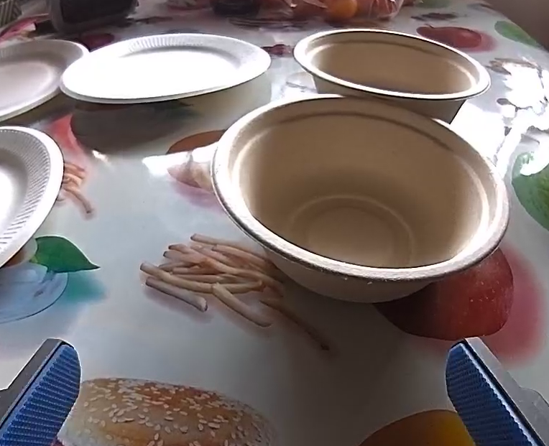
Input: Would you say the surface at [411, 1] lies more than 900 mm from where the camera is?
Output: No
Input: What's the camera's distance to the surface at [59, 61], in mm?
Output: Around 382 mm
Input: Which one is farther, camera-wise: the surface at [216, 202] or the surface at [180, 330]?
Output: The surface at [216, 202]
